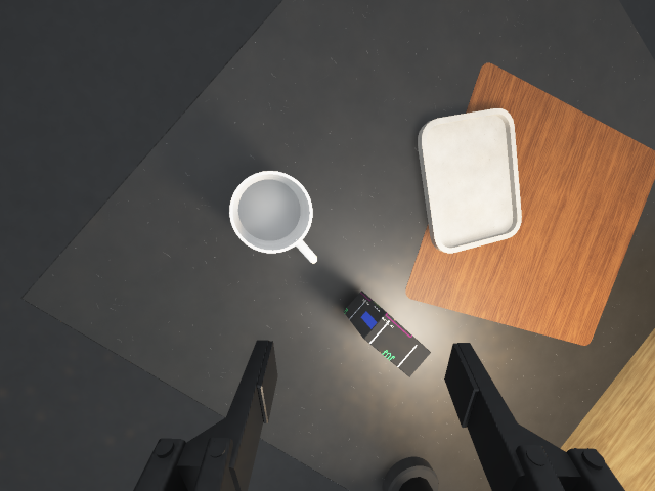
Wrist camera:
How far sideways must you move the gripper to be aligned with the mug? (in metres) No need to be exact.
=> 0.09 m left
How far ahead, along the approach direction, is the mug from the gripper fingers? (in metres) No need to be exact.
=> About 0.27 m
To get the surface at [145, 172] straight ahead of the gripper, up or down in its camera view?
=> Up
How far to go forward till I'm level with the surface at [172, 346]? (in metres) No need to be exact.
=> About 0.18 m
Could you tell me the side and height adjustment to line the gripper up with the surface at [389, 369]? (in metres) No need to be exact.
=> 0.07 m right / 0.28 m down
